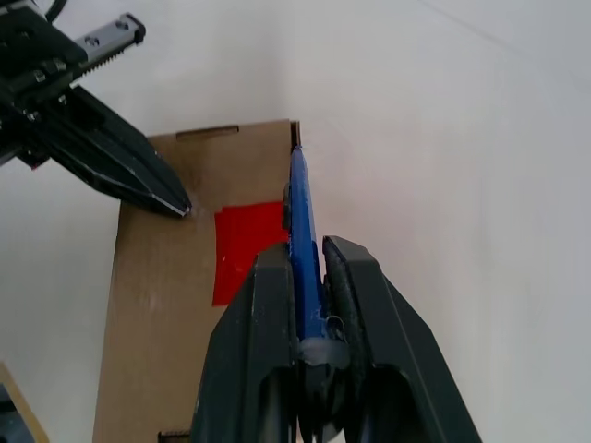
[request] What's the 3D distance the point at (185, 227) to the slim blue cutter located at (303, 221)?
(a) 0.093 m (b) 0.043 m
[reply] a
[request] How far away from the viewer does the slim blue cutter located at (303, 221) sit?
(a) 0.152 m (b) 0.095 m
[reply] b
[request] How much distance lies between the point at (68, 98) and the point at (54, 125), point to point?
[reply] 0.014 m.
